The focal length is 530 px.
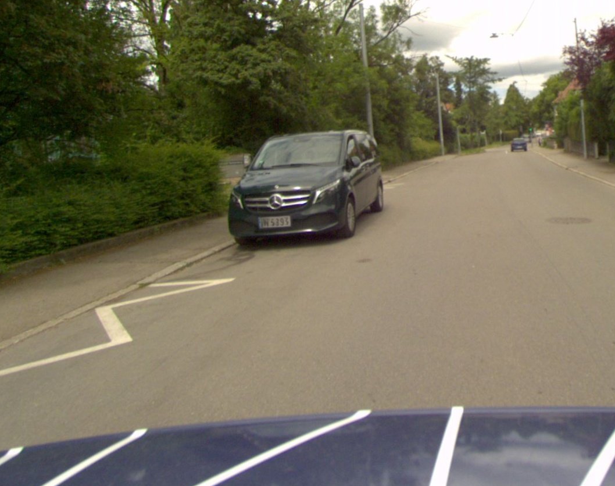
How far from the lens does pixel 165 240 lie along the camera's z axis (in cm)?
1127

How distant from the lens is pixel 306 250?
903 cm

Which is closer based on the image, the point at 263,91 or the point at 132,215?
the point at 132,215

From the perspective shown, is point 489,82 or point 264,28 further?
point 489,82

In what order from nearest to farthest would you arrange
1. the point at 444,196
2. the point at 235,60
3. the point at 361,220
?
the point at 361,220 → the point at 444,196 → the point at 235,60

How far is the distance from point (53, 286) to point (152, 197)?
3.43 meters

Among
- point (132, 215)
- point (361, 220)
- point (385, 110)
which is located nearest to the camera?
point (132, 215)

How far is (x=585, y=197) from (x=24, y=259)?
37.2 ft

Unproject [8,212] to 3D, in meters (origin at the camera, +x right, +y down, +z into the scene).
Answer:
(-3.94, -0.54, 8.90)

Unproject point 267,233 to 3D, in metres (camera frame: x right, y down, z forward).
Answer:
(-0.50, -0.16, 8.61)

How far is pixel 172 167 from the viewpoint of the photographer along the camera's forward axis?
12249 millimetres

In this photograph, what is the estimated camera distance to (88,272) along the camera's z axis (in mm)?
8917

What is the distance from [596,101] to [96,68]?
18.4 metres

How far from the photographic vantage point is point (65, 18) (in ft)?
34.9

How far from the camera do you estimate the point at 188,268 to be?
28.4ft

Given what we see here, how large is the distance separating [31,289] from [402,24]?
28602 mm

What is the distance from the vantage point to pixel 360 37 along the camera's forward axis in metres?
28.5

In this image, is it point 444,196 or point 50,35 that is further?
point 444,196

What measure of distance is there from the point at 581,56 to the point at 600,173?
6.77m

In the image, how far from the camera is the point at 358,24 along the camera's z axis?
1228 inches

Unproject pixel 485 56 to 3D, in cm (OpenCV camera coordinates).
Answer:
(2057, -2145, 5708)

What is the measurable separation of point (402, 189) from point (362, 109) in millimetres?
12120

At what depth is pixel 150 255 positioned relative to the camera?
389 inches
